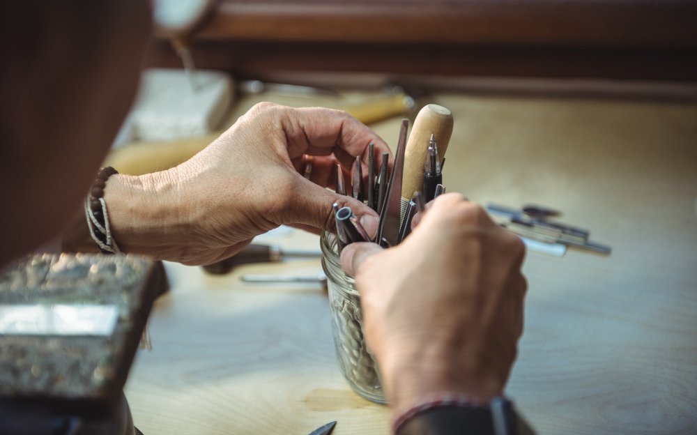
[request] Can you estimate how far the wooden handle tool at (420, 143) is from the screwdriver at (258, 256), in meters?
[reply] Estimated: 0.232 meters.
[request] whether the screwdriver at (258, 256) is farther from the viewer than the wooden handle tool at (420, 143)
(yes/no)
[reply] Yes
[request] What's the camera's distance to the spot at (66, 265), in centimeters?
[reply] The camera is 60.1 centimeters from the spot at (66, 265).
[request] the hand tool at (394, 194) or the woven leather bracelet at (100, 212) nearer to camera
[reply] It looks like the hand tool is nearer.
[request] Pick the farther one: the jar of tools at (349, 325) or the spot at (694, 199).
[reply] That's the spot at (694, 199).
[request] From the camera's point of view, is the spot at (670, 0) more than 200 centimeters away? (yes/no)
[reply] No
